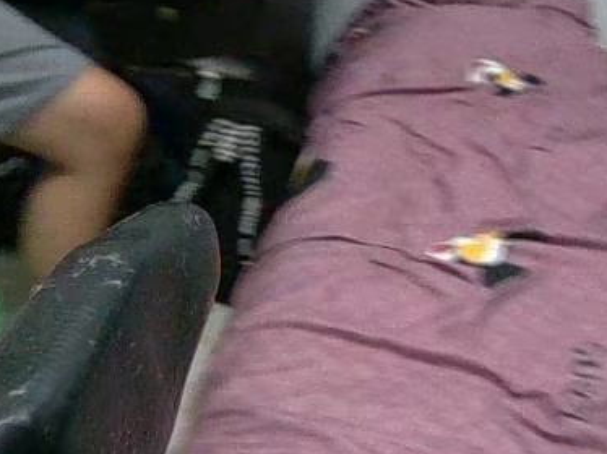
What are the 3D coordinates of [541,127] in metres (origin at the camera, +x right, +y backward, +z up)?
(0.354, -0.950, 0.149)

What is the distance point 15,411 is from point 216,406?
53.2 cm

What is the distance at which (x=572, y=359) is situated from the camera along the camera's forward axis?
0.577m

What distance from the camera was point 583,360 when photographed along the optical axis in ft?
1.883

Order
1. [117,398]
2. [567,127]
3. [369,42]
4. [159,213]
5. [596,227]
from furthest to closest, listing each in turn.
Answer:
[369,42], [567,127], [596,227], [159,213], [117,398]

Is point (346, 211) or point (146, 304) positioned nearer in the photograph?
point (146, 304)

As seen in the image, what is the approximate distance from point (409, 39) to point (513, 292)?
0.615m

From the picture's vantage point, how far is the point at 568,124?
3.159 ft

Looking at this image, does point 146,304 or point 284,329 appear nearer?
point 146,304

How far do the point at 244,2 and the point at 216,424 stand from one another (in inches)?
28.10

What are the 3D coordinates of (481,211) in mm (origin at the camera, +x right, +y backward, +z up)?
(213, -778, 19)

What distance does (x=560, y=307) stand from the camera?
0.637 m

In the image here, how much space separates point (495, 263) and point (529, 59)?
57.6cm

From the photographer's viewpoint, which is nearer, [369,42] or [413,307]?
[413,307]

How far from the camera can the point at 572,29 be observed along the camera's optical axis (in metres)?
1.167

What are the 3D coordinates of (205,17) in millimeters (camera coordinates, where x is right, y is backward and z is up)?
(-157, -1076, 339)

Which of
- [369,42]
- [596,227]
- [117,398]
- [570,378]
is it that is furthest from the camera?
[369,42]

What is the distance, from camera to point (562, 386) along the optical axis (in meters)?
0.553

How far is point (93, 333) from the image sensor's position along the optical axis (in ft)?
0.217

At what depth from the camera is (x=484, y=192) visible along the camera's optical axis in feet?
2.666

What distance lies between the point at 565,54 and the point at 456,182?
1.559 feet

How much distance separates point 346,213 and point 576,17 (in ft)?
2.409

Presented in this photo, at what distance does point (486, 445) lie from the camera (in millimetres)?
516
